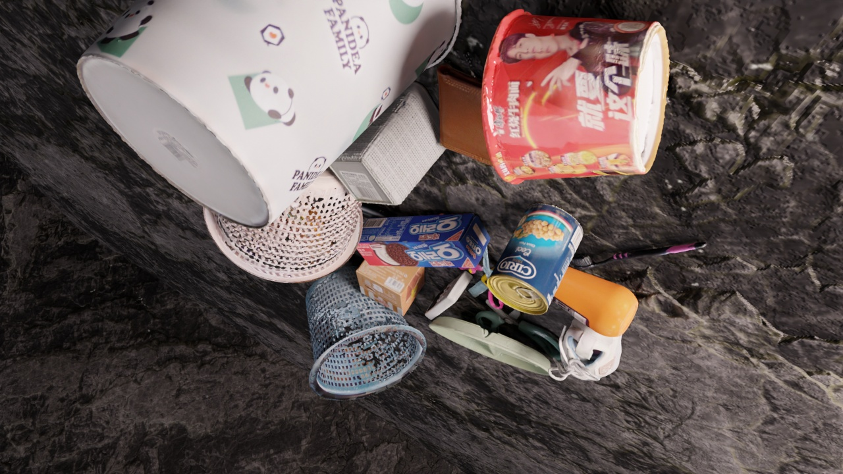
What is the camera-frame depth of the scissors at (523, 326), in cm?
104.3
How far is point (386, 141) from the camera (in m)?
0.640
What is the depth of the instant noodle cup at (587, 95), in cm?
46.3
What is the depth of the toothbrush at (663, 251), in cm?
68.6
